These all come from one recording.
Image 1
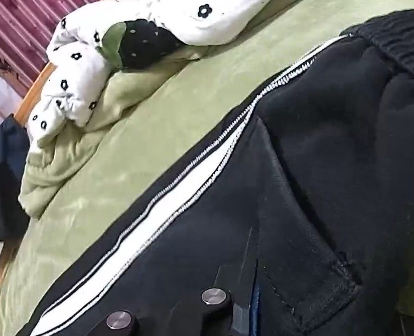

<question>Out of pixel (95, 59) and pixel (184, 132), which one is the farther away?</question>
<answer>pixel (95, 59)</answer>
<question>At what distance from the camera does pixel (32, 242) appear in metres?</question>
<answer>0.788 meters</answer>
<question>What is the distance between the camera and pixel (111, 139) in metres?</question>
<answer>0.671 meters</answer>
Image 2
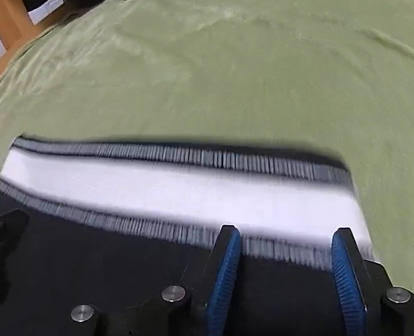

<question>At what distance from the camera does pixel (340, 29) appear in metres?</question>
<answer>0.278 meters</answer>
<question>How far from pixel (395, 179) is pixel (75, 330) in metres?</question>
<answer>0.178 meters</answer>
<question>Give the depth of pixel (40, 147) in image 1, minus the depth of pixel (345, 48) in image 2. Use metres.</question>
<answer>0.477 meters</answer>
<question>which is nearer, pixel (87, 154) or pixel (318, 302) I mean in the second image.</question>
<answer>pixel (318, 302)</answer>
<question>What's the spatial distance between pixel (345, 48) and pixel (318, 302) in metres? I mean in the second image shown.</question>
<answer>0.242 meters</answer>
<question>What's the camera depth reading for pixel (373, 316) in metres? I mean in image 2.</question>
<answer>0.065 meters</answer>
